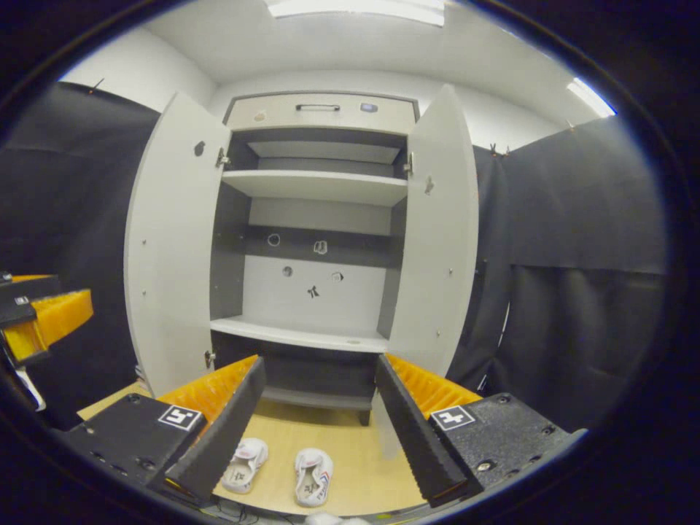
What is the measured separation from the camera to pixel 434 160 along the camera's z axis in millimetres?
366

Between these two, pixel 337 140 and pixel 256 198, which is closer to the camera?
pixel 337 140

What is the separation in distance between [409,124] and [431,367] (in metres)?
0.623

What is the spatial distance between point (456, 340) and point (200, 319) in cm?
52.3

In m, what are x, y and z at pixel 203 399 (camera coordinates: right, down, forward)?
(-0.068, 0.075, 0.077)

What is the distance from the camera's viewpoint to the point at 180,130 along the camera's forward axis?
0.926 feet

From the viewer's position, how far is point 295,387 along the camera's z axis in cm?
56.5

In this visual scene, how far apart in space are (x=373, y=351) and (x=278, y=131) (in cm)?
67.9

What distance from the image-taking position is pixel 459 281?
0.273 m

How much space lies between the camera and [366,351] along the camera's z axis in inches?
20.21

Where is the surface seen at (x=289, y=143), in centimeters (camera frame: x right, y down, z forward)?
(-16.6, -40.6, 59.9)

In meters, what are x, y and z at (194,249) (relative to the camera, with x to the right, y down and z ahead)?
(-0.329, -0.034, 0.420)

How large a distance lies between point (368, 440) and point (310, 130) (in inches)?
37.96

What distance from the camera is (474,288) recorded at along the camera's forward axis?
40.53 inches

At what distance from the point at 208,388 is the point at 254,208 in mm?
747

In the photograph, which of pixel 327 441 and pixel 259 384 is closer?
pixel 259 384

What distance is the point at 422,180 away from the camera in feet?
1.410

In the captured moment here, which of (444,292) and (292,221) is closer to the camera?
(444,292)

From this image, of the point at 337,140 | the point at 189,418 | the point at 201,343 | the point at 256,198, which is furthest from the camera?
the point at 256,198

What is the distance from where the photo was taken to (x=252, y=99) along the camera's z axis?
18.49 inches

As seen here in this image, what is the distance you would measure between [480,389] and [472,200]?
1.385m

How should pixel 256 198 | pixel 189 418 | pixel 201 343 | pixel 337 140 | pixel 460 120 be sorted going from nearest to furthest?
pixel 189 418 < pixel 460 120 < pixel 201 343 < pixel 337 140 < pixel 256 198

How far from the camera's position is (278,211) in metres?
0.740
